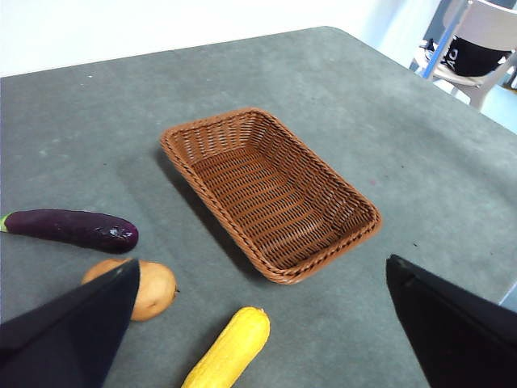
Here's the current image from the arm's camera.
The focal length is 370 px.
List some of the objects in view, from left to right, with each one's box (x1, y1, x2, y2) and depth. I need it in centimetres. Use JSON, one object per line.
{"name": "purple eggplant", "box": [0, 209, 138, 254], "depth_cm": 42.7}
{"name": "brown potato", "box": [82, 258, 177, 321], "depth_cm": 37.2}
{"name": "brown wicker basket", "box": [161, 108, 381, 284], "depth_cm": 54.5}
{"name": "yellow squash", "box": [182, 306, 270, 388], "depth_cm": 36.6}
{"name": "black bag", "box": [442, 36, 511, 77], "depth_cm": 189.1}

